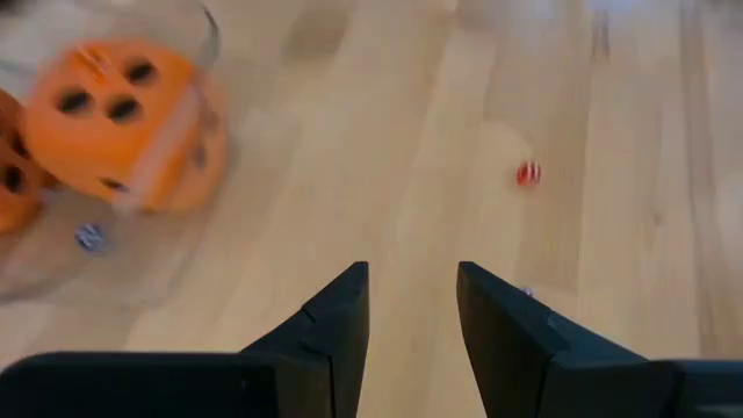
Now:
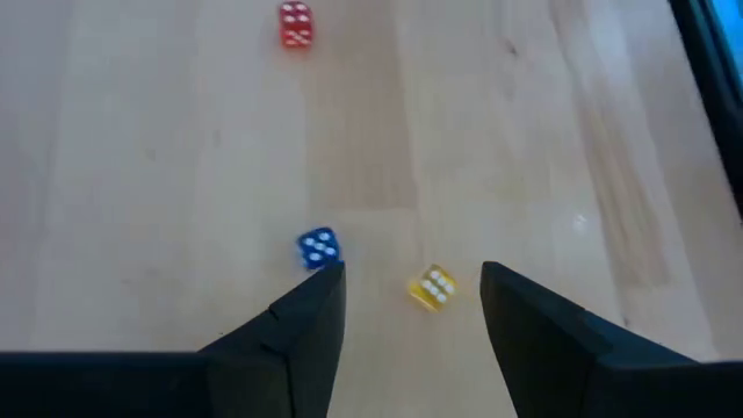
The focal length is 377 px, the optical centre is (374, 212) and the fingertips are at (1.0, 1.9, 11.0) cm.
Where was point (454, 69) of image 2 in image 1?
[614, 220]
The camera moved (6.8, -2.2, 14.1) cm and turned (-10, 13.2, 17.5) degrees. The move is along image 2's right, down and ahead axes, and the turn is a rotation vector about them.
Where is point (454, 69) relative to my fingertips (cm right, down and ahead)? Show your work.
Same point in image 1: (614, 220)
Lens distortion: too large to triangulate
Depth ≈ 20.2 cm
Right of the camera = (x - centre x) * depth / focal length = (454 - 374) * 20.2 / 377 = 4.3 cm
Down from the camera = (y - centre y) * depth / focal length = (69 - 212) * 20.2 / 377 = -7.7 cm
Offset = (right, down, depth) - fingertips = (4.3, -7.7, 20.2) - (1.0, 1.9, 11.0) = (3.3, -9.6, 9.2) cm
Between the fingers? no
